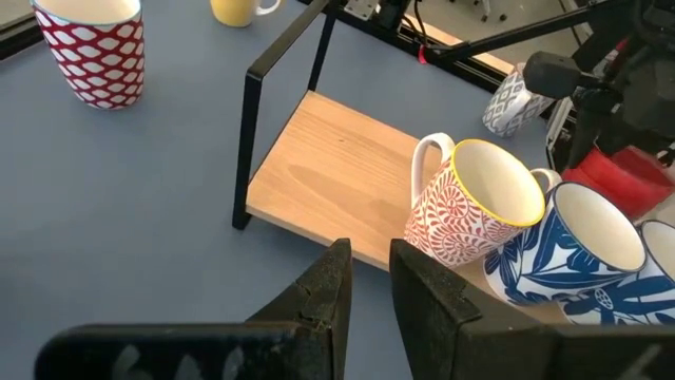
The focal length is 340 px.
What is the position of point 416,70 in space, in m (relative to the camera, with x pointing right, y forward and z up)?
(0.142, 0.642, 0.232)

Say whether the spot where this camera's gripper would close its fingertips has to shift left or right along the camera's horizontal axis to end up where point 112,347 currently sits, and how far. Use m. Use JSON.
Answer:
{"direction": "left", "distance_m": 0.034}

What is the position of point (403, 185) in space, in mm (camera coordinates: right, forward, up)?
(70, 383, 9)

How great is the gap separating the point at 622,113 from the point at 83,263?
484 millimetres

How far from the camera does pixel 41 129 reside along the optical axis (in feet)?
1.093

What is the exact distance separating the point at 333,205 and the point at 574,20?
57.6cm

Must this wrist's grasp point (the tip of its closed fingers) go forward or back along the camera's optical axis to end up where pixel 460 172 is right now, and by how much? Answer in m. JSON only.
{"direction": "forward", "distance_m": 0.184}

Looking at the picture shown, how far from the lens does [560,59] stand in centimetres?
31.6

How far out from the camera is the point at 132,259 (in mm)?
290

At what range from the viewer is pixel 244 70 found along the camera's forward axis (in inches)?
19.03

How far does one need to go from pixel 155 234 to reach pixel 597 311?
409 millimetres

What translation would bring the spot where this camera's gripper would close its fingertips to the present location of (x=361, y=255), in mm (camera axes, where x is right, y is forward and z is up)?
(9, 208, -39)

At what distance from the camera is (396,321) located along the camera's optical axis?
1.082 feet

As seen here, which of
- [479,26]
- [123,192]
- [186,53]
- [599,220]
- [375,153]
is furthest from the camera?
[479,26]

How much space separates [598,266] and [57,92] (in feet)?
1.750

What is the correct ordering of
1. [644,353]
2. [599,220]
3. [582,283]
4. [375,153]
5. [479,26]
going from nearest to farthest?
1. [644,353]
2. [582,283]
3. [599,220]
4. [375,153]
5. [479,26]

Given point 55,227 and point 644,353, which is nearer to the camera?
point 644,353

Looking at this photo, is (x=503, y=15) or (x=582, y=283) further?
(x=503, y=15)

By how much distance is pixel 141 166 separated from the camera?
13.55 inches

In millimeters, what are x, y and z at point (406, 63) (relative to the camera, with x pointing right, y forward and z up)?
(125, 646, 245)

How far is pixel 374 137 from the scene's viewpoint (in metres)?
0.415

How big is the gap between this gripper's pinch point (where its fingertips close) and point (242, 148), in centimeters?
17.1

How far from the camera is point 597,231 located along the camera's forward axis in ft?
0.930

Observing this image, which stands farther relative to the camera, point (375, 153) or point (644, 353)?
point (375, 153)

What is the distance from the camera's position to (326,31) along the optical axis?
0.378m

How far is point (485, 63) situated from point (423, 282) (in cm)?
77.2
